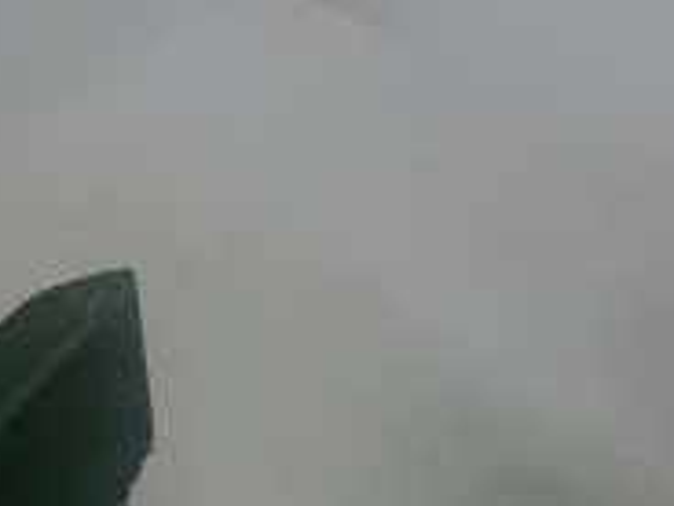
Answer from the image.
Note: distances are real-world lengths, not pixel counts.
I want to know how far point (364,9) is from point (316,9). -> 0.015 m
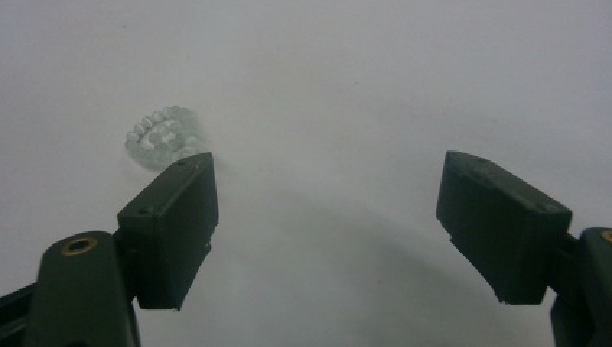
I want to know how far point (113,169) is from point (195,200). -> 0.099 m
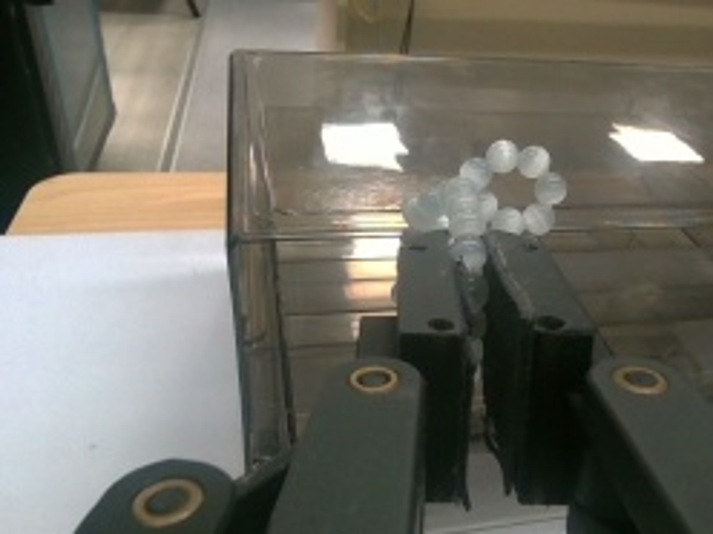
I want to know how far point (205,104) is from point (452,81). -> 2.093 m
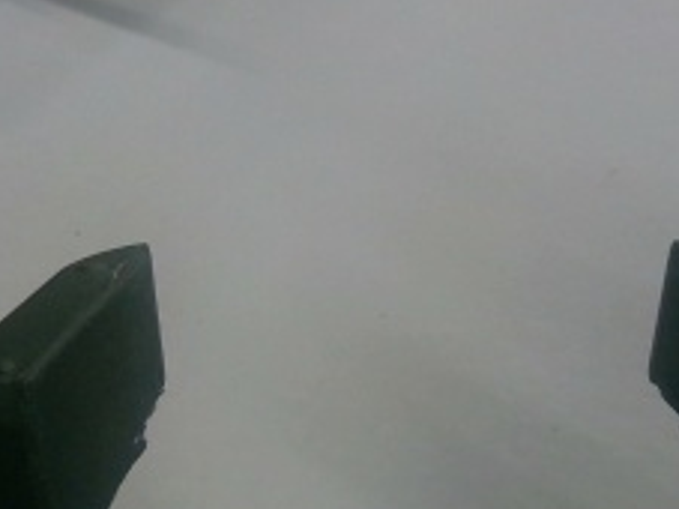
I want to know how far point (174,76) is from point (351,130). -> 0.085 m
